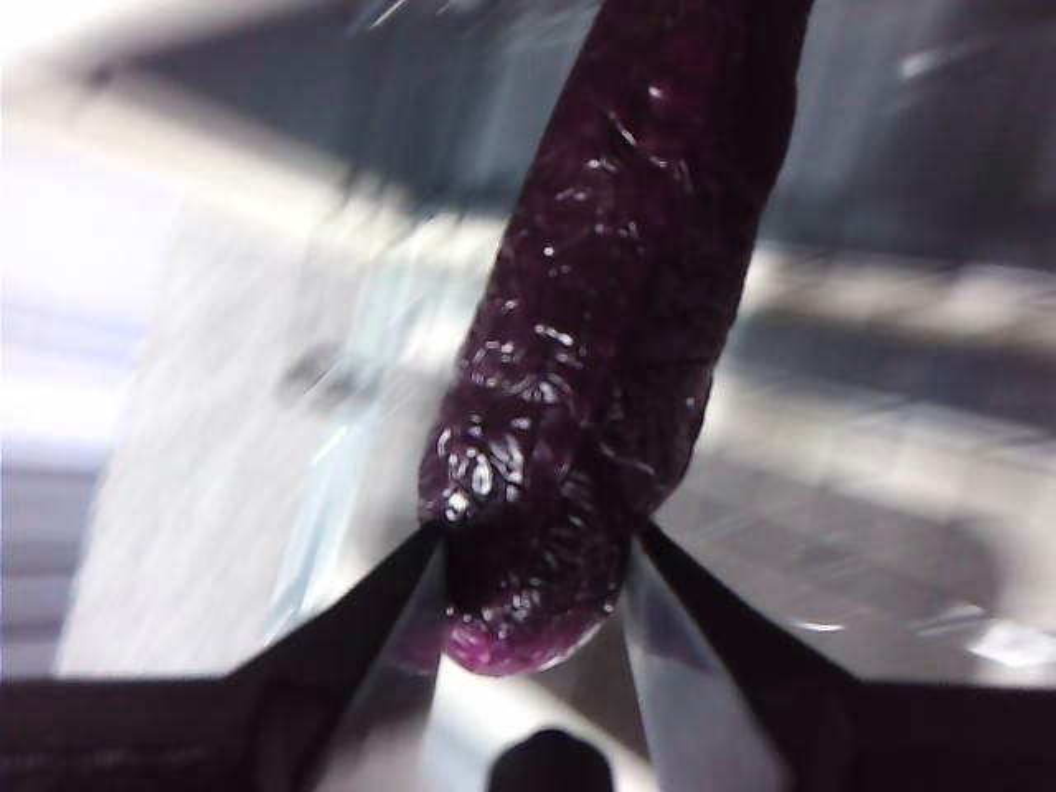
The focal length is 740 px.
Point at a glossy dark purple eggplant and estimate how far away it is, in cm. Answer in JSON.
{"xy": [563, 438], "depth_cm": 11.1}
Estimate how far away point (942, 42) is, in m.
0.193
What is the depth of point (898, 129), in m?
0.198
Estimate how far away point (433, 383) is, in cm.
32.9
